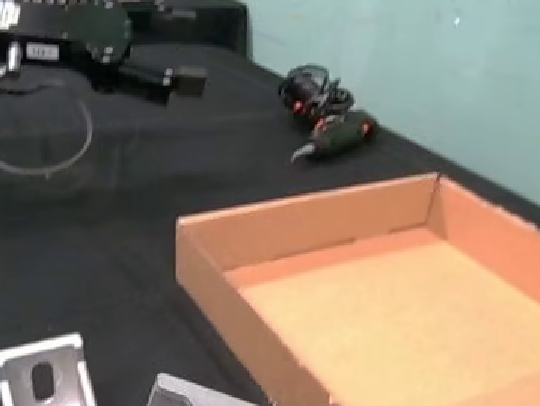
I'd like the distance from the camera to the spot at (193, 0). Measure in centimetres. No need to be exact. 141
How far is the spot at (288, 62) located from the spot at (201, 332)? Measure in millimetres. 1055
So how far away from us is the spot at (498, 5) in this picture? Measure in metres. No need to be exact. 0.86
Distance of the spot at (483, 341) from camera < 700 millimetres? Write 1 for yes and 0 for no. 1
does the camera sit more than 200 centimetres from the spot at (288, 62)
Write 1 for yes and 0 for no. 0
